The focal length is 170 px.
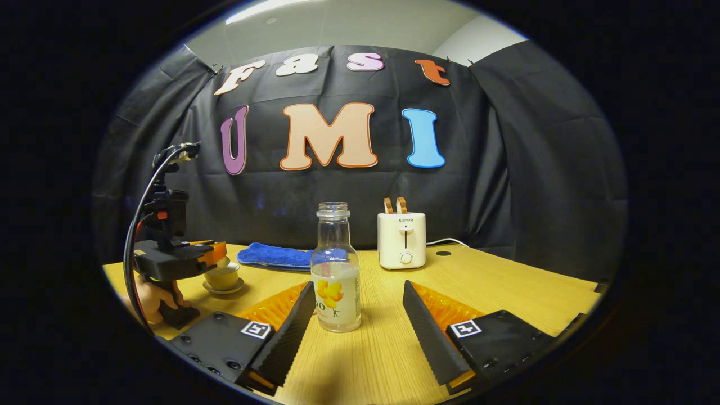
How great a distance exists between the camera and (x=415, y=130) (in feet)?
1.96

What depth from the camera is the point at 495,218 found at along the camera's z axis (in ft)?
2.01

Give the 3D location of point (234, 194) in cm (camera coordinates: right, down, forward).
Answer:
(-58.1, -11.1, 61.2)

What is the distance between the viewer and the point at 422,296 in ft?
0.36

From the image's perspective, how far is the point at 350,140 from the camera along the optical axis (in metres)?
0.60

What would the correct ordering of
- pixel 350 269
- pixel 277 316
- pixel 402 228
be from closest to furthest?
pixel 277 316
pixel 350 269
pixel 402 228

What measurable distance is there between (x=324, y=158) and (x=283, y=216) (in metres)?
0.31

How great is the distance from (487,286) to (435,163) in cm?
55.9

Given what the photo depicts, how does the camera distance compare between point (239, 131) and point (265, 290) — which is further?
point (239, 131)

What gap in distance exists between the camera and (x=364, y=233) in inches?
26.87

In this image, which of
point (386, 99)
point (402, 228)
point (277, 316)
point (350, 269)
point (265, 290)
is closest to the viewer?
point (277, 316)

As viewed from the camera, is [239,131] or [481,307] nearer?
[481,307]

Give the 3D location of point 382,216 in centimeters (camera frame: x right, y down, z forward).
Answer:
(6.3, 0.1, 48.1)

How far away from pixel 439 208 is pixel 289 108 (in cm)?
83.1

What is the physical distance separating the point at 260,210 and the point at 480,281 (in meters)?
0.83

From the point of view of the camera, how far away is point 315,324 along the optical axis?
20.3 centimetres

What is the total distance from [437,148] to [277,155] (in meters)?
0.67

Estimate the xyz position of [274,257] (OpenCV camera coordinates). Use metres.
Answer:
(-0.252, 0.140, 0.441)

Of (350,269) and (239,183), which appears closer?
(350,269)

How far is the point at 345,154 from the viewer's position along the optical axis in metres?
0.61

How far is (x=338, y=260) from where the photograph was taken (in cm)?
18.4

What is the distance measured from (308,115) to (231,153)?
1.336 ft

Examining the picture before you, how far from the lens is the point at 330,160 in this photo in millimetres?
618
